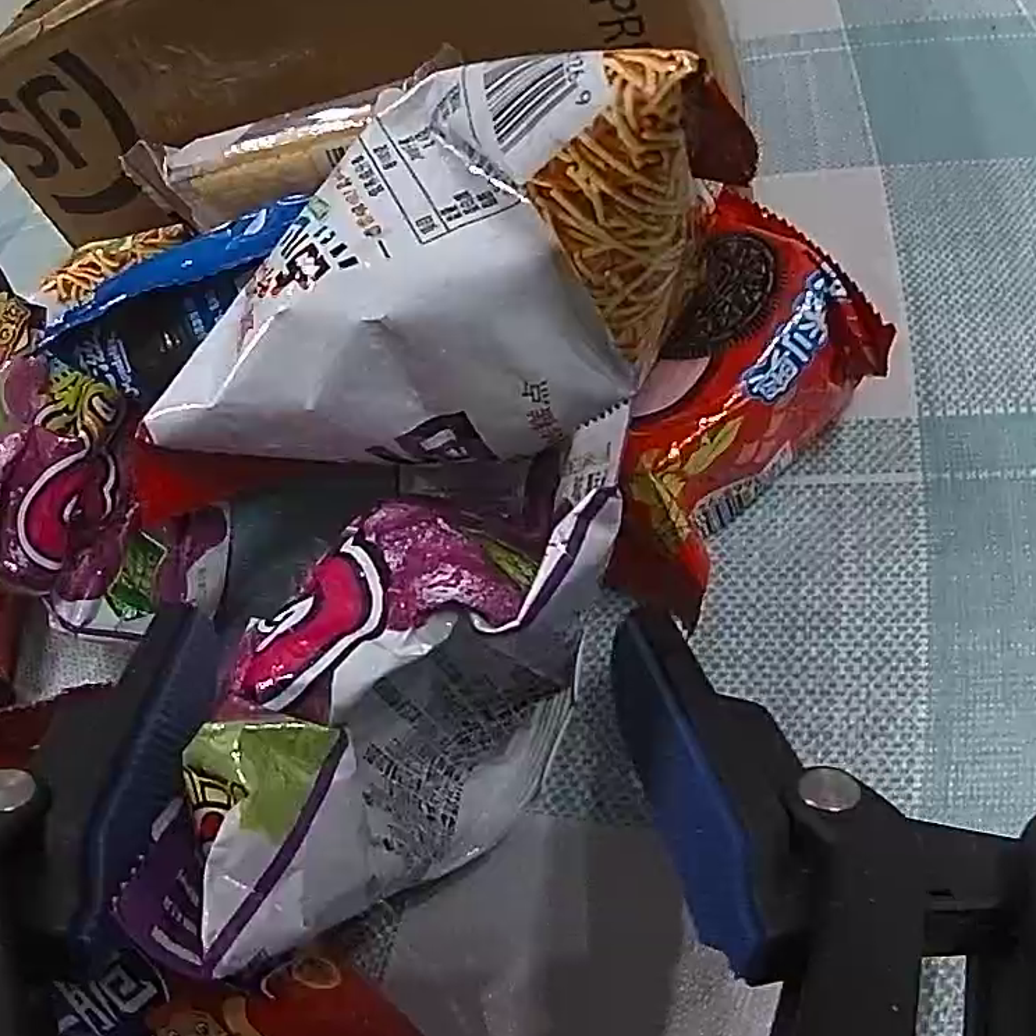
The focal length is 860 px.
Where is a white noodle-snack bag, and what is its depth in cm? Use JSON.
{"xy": [482, 284], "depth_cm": 9.5}
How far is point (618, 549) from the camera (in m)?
0.133
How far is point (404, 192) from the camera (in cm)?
10.2
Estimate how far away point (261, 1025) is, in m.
0.092
